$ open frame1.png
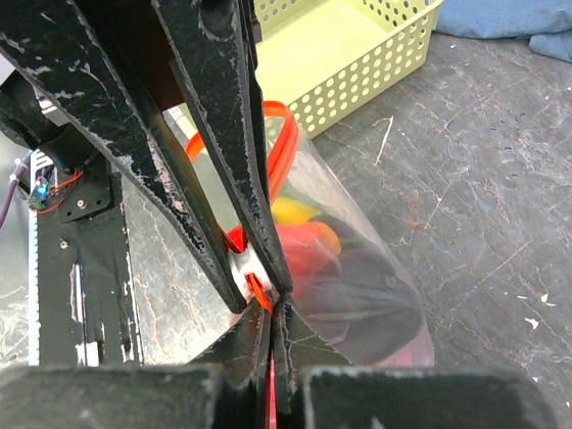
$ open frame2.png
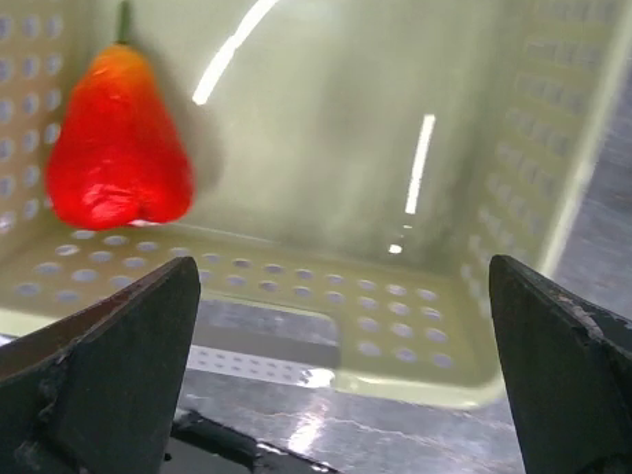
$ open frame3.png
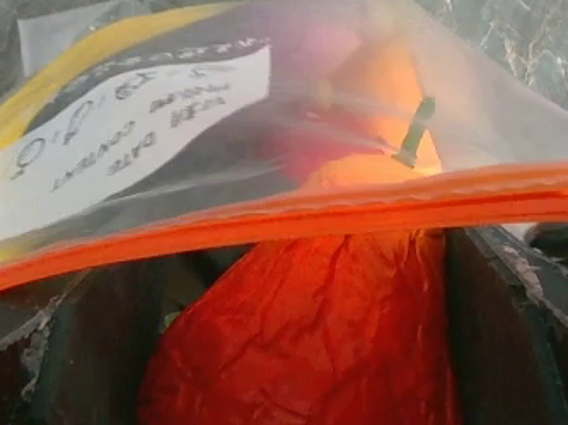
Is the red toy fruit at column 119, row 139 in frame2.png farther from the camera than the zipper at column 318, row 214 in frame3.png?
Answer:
Yes
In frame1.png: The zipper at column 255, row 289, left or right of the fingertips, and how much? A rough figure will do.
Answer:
Left by 4 millimetres
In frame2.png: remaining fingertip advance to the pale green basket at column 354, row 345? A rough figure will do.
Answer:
About 9 millimetres
